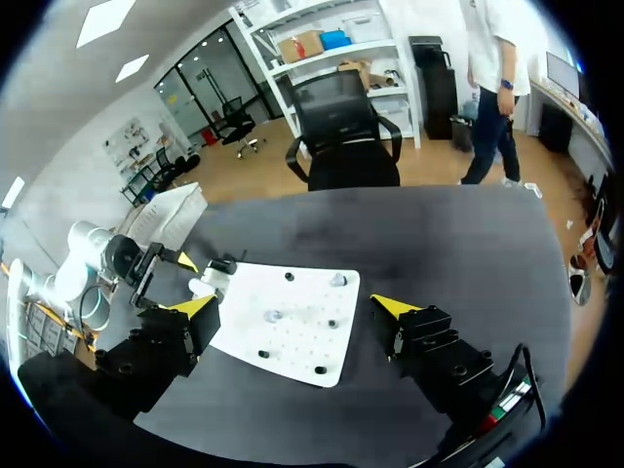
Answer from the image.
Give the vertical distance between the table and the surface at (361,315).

0.0 inches

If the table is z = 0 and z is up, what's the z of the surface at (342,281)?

0.6 inches

